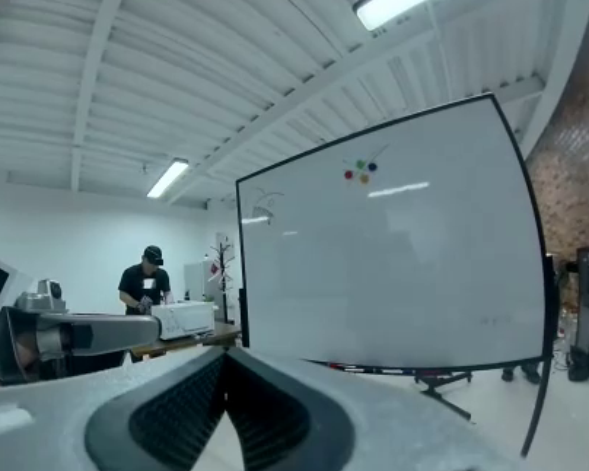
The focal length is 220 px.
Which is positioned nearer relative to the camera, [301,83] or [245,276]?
[245,276]

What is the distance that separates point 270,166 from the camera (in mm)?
1049

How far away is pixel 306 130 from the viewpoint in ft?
8.928

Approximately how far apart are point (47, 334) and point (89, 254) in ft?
12.308

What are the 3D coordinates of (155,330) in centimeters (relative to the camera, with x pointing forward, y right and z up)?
(16.0, -11.9, -8.7)

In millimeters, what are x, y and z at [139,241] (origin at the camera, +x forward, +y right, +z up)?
(3125, -2613, -97)

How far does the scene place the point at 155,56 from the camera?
47.87 inches

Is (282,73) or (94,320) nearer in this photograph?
(94,320)

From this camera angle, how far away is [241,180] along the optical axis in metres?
1.123

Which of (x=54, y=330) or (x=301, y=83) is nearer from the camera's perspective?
(x=54, y=330)

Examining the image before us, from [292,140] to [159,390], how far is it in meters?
3.148

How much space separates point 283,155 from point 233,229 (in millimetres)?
1927

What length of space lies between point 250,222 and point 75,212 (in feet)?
11.168

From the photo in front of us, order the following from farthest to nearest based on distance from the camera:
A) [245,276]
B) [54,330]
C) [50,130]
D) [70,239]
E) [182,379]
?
1. [70,239]
2. [50,130]
3. [245,276]
4. [54,330]
5. [182,379]

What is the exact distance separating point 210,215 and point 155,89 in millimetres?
3002

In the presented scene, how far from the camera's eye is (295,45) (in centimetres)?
150.9

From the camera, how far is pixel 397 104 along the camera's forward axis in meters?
2.391

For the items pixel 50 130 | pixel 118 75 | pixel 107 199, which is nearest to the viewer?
pixel 118 75

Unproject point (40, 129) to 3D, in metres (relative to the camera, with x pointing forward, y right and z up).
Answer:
(1.242, -2.680, 1.264)

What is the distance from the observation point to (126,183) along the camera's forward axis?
2933 mm

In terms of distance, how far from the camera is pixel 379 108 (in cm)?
245.2

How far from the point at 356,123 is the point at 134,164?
3062 millimetres

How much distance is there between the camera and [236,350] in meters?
0.098
